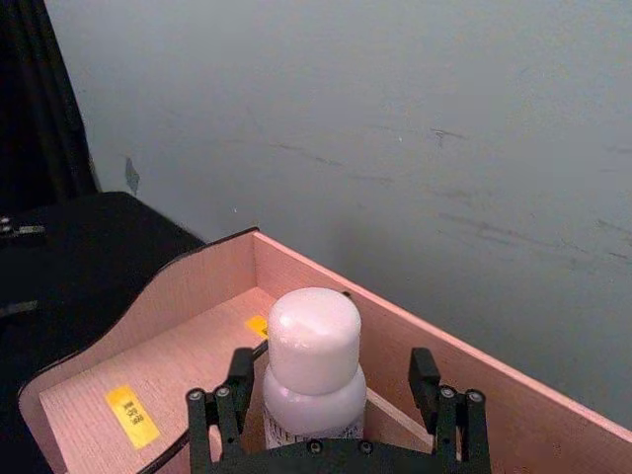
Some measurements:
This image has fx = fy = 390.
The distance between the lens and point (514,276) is 27.1 cm.
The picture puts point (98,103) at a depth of 72.6 cm.
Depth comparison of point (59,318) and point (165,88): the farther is point (165,88).
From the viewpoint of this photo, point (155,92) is 55.1 cm away.
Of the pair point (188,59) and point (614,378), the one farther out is point (188,59).
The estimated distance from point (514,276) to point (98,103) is 76.4 cm.
